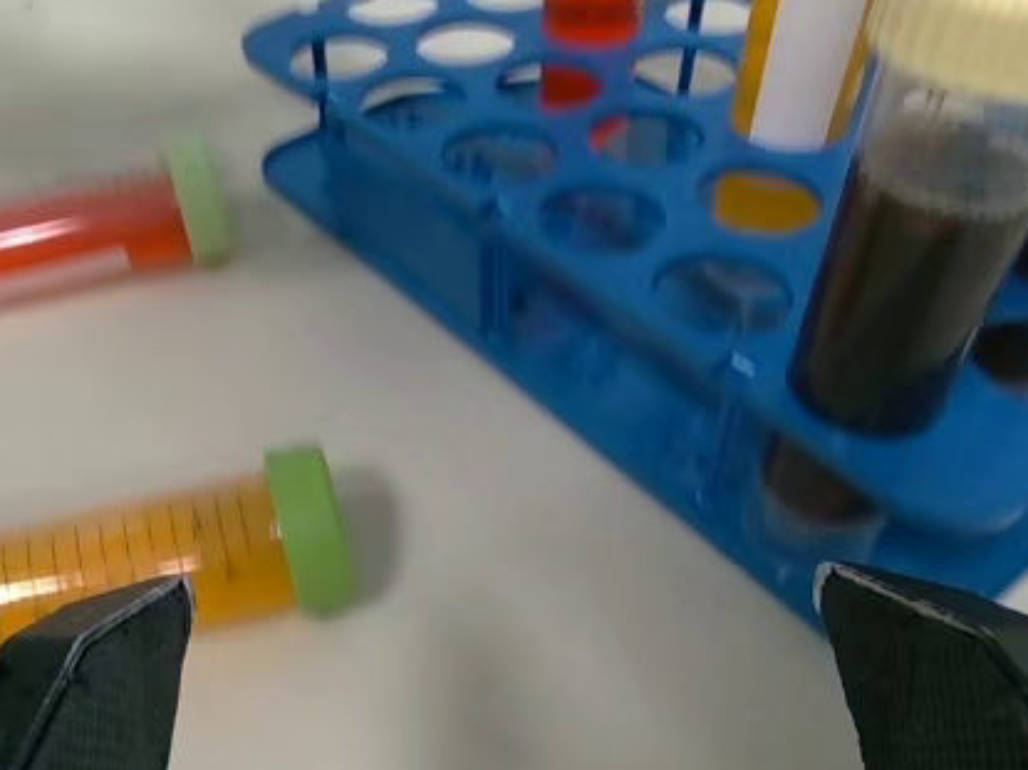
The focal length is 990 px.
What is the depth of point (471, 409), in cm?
24.4
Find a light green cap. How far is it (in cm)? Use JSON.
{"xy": [310, 518], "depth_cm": 18.3}
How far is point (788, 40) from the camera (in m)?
0.22
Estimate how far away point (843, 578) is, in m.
0.10
